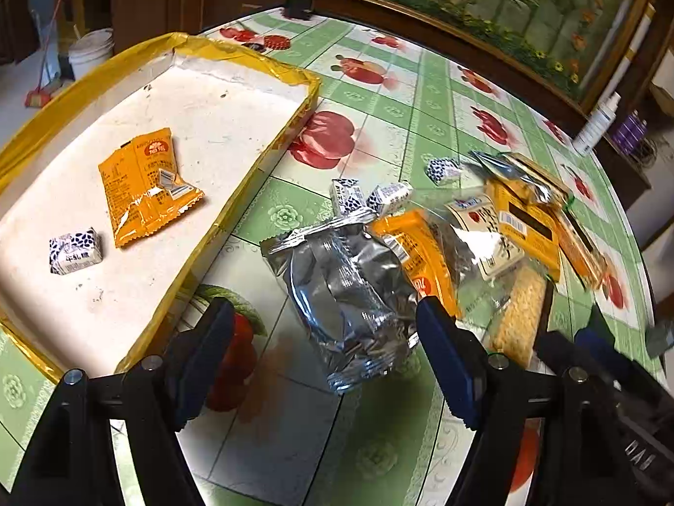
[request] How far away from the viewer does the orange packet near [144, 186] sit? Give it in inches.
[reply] 6.5 in
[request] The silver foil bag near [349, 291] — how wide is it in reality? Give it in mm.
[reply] 57 mm
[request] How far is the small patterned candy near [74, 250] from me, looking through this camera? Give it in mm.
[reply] 130 mm
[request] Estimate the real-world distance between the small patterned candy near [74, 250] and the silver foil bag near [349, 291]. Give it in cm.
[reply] 15.8 cm
